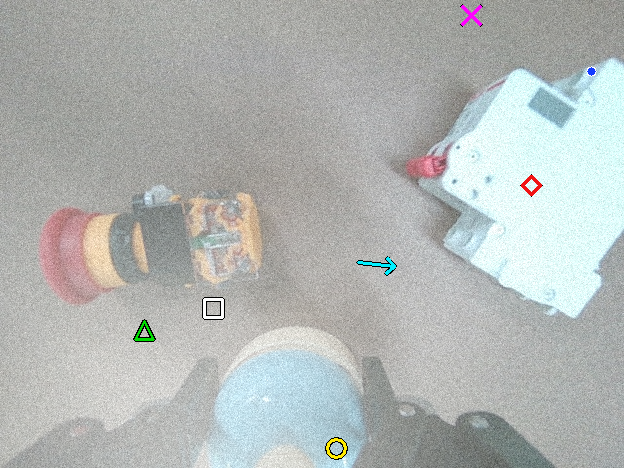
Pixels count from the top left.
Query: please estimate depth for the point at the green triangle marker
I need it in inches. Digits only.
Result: 6.8
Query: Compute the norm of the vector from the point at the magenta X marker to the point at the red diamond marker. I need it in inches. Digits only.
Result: 2.9
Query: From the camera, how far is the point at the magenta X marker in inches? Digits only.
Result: 5.8
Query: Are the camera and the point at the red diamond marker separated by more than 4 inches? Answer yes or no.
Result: yes
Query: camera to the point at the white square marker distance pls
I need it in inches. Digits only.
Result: 6.7
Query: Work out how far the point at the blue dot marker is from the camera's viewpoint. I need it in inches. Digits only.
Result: 4.8
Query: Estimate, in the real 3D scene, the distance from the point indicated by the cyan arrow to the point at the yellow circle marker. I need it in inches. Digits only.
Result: 3.0
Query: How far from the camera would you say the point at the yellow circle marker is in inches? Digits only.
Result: 4.5
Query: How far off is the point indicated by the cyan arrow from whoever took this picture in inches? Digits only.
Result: 6.4
